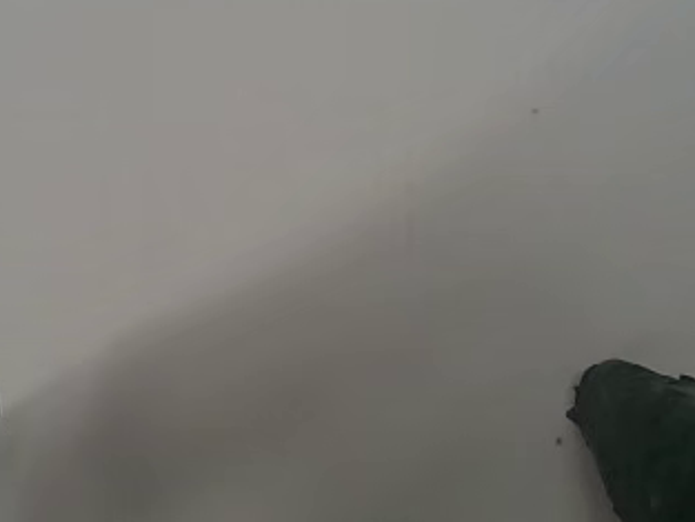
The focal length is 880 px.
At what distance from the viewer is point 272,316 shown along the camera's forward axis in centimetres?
11.9

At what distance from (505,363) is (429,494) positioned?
19 mm

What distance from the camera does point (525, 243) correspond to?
4.72 inches

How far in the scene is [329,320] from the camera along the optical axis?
0.118 meters

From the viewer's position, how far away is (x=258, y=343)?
0.386 ft

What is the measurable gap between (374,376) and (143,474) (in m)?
0.033

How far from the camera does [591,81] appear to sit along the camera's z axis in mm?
128

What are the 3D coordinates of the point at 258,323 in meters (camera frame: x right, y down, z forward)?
(-0.012, 0.009, 0.119)

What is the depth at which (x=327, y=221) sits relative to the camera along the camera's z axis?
124mm

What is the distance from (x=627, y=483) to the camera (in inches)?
3.67

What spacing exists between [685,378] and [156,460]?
6.4 cm

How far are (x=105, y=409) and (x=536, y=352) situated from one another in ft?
0.186

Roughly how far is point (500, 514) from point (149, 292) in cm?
5.5

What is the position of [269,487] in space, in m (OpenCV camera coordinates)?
(-0.010, 0.029, 0.109)

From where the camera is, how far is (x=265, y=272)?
0.400ft

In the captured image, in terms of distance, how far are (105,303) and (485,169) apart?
0.056 meters

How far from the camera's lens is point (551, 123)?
126 mm

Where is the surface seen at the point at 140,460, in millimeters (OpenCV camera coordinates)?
(-27, 27, 112)
